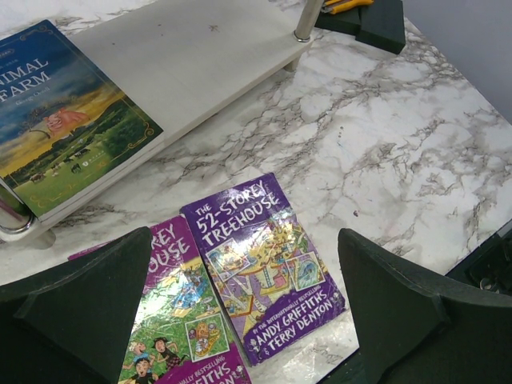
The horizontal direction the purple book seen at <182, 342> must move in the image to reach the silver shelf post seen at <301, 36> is right.
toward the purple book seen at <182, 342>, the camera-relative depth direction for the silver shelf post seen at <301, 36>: closer
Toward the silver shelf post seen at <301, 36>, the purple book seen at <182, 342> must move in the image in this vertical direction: up.
